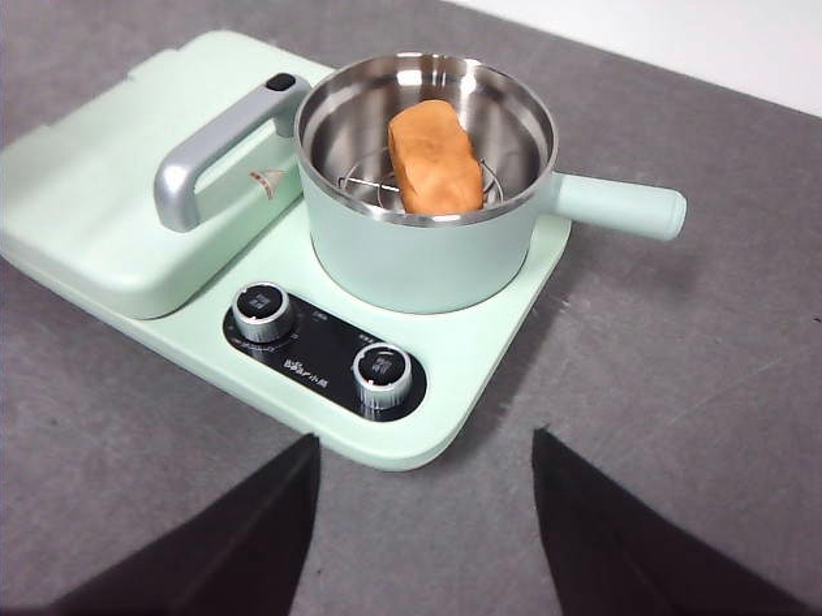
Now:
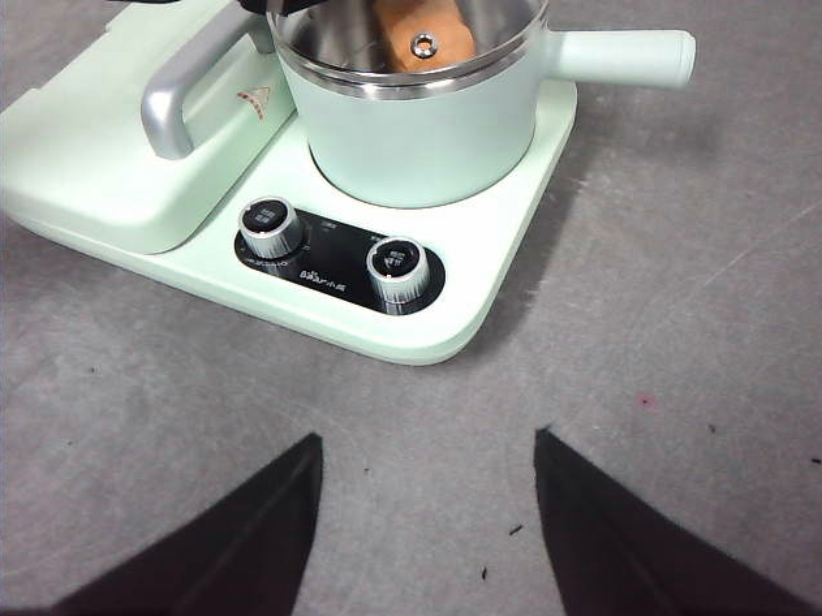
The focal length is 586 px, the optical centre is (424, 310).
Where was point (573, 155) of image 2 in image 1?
[560, 274]
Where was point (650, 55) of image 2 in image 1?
[644, 212]
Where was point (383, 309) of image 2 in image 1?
[361, 412]
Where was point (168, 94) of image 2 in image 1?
[184, 170]
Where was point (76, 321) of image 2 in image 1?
[45, 366]
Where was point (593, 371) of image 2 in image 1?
hidden
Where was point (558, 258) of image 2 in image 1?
[533, 375]
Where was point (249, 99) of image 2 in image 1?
[261, 180]
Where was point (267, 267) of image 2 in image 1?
[252, 351]
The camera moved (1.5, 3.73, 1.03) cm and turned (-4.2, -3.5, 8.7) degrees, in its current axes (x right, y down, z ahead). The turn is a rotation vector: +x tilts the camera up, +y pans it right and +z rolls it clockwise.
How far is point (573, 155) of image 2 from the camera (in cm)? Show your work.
In image 1: (560, 274)
Lens distortion: small
With the camera's turn undone = (560, 274) rotated by (4.2, 3.5, -8.7) degrees = (589, 206)
Shift in y = 206 - 155 = 51 px
Pixels from centre = 206 - 310 = -104 px
Depth = (focal length * move down - pixels from centre * move ahead) / shift = (586 * 3.73 - (-104) * 1.03) / 51 = (2185.78 - (-107.12)) / 51 = 2292.9 / 51 = 45.0 cm
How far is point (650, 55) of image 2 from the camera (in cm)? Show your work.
In image 1: (644, 212)
Lens distortion: small
With the camera's turn undone = (644, 212) rotated by (4.2, 3.5, -8.7) degrees = (668, 128)
Shift in y = 128 - 55 = 73 px
Pixels from centre = 128 - 310 = -182 px
Depth = (focal length * move down - pixels from centre * move ahead) / shift = (586 * 3.73 - (-182) * 1.03) / 73 = (2185.78 - (-187.46)) / 73 = 2373.24 / 73 = 32.5 cm
